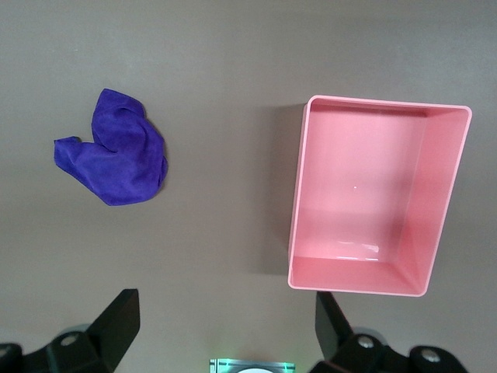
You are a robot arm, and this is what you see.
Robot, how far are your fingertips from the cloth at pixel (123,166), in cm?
43.7 cm
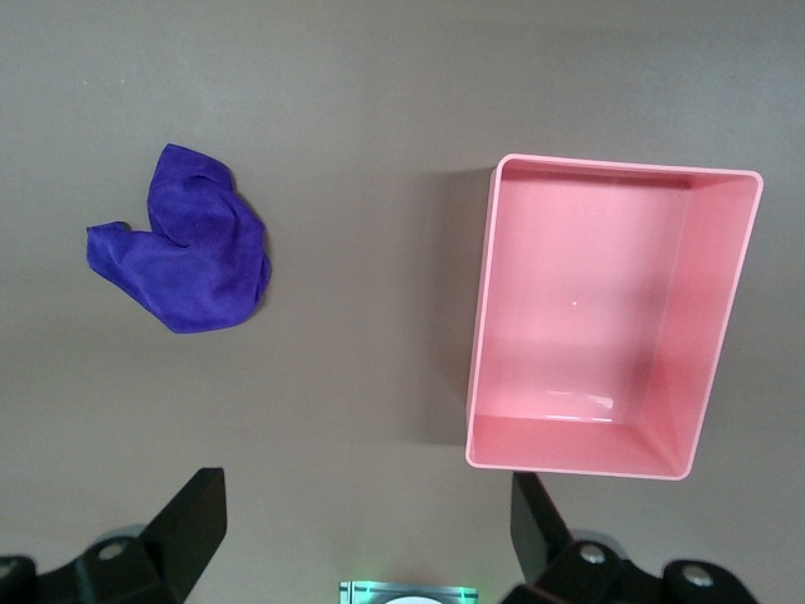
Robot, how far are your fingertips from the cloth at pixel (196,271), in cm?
43.8 cm
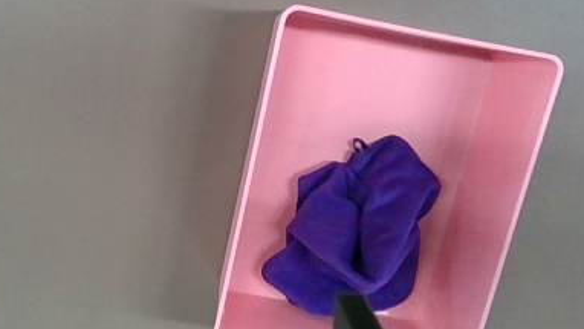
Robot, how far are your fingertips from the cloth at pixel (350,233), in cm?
44.0 cm
